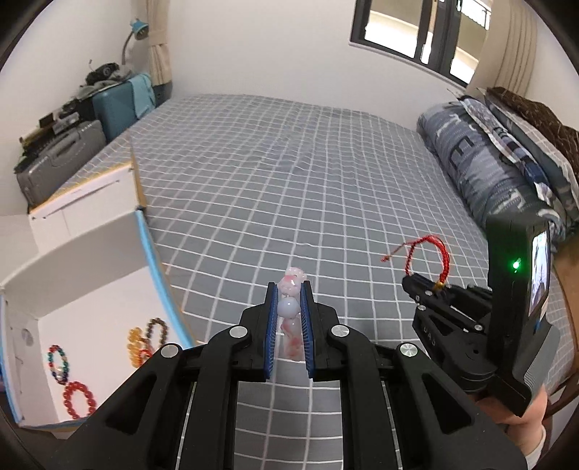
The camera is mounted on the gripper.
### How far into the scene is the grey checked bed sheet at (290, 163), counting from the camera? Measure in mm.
around 656 millimeters

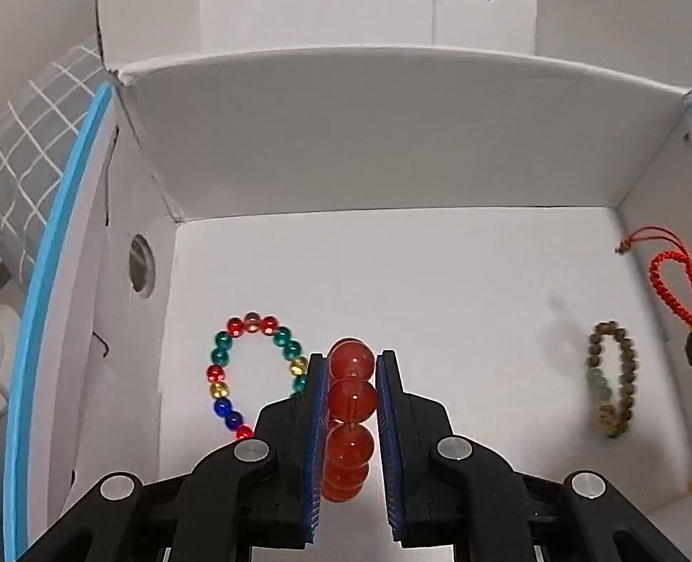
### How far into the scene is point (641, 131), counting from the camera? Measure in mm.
around 220 millimeters

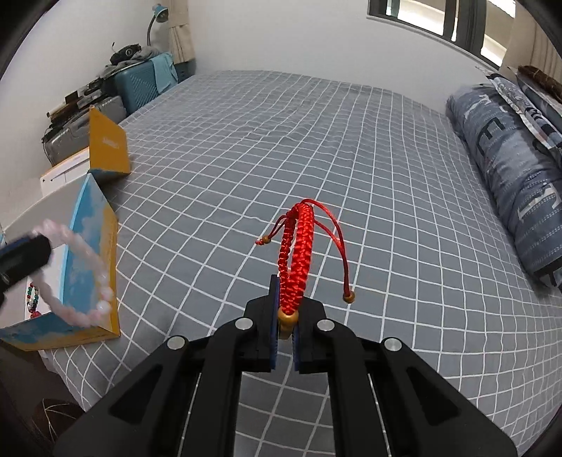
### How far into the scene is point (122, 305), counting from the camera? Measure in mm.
around 230 millimeters

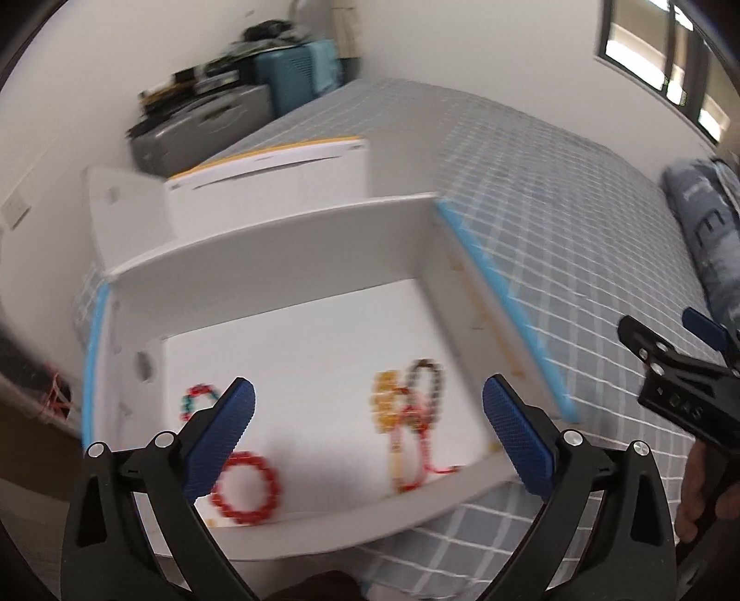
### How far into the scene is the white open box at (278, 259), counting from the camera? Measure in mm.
around 257 millimeters

